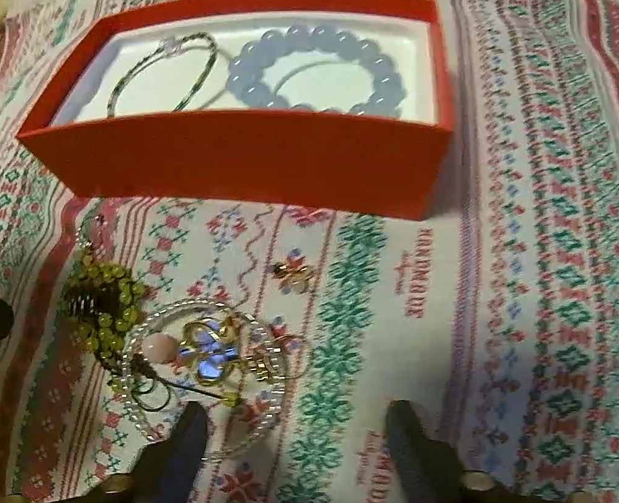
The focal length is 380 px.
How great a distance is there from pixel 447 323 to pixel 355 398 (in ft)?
0.142

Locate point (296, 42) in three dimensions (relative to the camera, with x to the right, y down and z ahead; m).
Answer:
(-0.005, -0.093, 0.149)

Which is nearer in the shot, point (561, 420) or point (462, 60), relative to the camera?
point (561, 420)

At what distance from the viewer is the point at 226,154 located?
0.435 ft

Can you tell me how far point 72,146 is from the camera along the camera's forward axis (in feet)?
0.444

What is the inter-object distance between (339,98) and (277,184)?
4.1 centimetres

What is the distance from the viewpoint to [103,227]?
0.540ft

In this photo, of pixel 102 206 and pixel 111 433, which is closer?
pixel 111 433

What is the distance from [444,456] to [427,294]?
0.068m

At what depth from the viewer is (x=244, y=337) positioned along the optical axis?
0.136 meters

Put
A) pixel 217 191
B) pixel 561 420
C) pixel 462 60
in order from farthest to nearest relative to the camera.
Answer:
pixel 462 60
pixel 217 191
pixel 561 420

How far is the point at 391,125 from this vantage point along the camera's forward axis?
0.353 ft

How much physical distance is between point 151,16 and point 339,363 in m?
0.198

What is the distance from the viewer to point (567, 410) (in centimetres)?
11.0

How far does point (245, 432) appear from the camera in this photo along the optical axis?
0.398 feet

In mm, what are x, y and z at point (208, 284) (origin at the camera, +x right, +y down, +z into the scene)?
(-40, 13, 146)

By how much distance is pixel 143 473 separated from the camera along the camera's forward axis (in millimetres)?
70

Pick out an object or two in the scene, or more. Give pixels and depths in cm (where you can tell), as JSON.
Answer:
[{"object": "red box", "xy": [244, 157], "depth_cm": 13.3}, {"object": "thin green bead bracelet", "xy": [195, 77]}, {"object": "pale blue bead bracelet", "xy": [317, 42]}, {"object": "gold ornament", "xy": [206, 359], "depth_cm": 13.4}]
